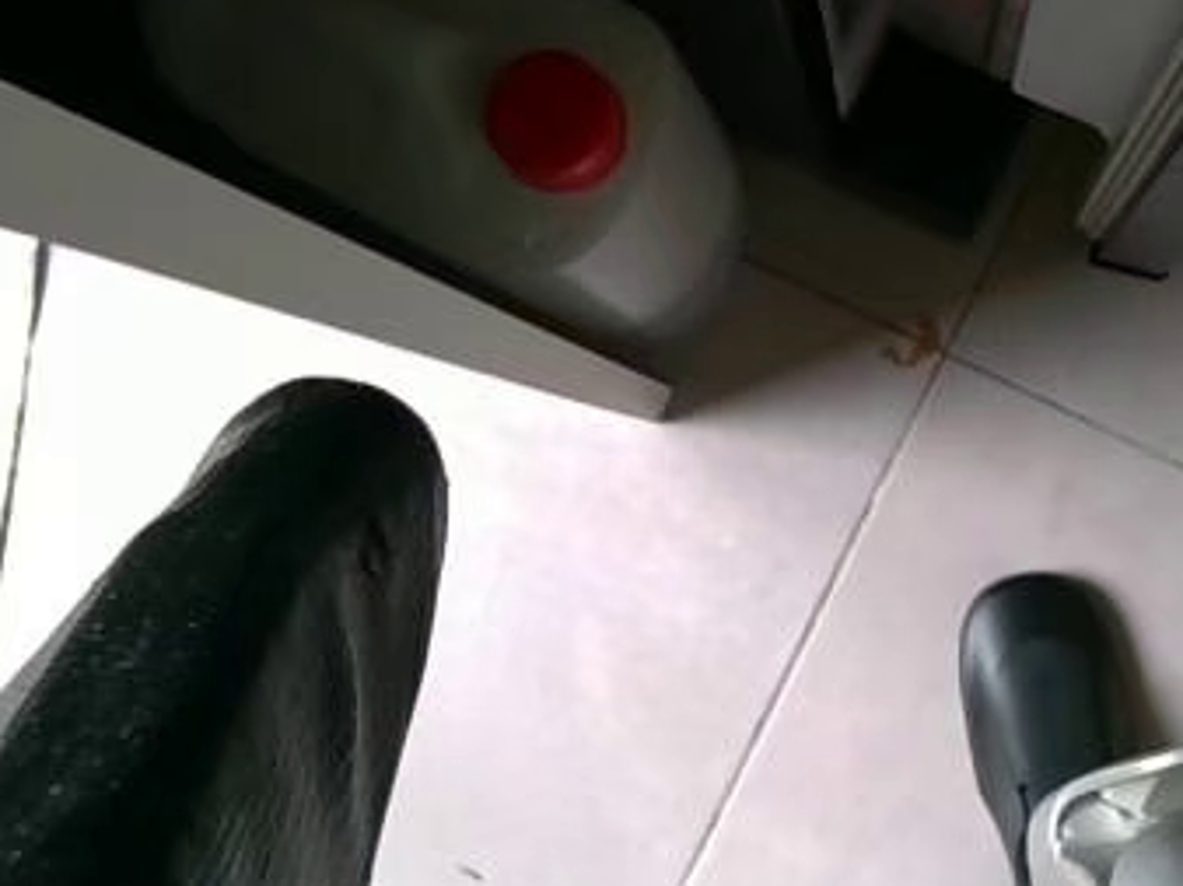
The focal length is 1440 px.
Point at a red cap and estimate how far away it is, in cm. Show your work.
Pixel: (551, 106)
Endpoints: (554, 50), (554, 190)
Apparent span = 190 - 50 = 140 px
Physical span ≈ 4.2 cm
Depth = focal length * physical span / apparent span = 1440 * 4.2 / 140 = 43.2 cm
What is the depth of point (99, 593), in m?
0.071
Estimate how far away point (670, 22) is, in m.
0.482
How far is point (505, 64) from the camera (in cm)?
43.6
